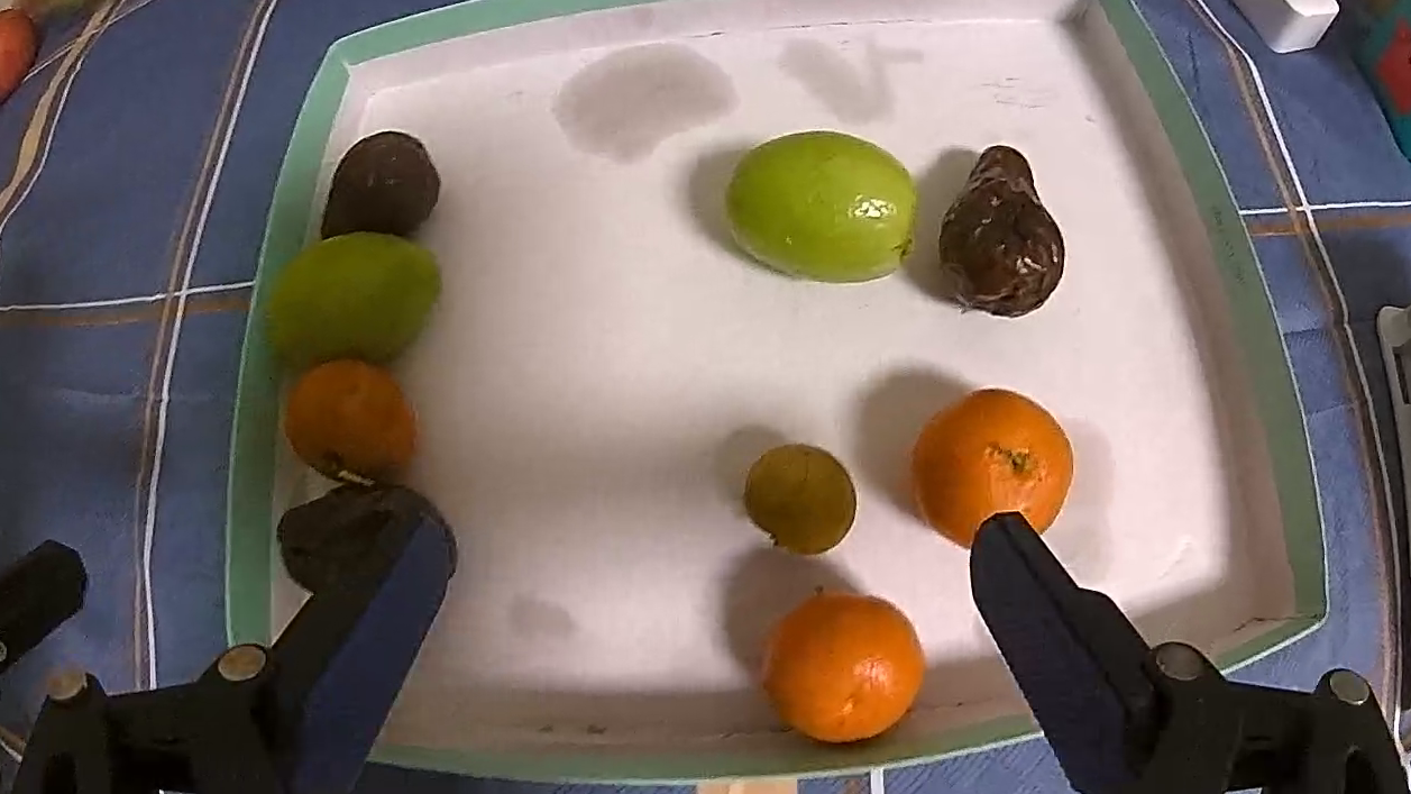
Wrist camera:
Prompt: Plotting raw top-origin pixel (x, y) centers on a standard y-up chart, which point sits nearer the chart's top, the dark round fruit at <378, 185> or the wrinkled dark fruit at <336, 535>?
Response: The wrinkled dark fruit

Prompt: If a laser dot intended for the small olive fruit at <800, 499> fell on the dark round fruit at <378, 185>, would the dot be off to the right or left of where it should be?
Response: Left

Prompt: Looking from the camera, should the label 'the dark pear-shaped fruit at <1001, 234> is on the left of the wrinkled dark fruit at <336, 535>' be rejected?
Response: Yes

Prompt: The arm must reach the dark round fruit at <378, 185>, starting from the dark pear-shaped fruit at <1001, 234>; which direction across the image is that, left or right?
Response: Left

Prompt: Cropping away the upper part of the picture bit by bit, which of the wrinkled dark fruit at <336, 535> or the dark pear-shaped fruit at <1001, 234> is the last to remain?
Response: The wrinkled dark fruit

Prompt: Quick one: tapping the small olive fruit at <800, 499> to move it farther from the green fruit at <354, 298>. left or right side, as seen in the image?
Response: Left

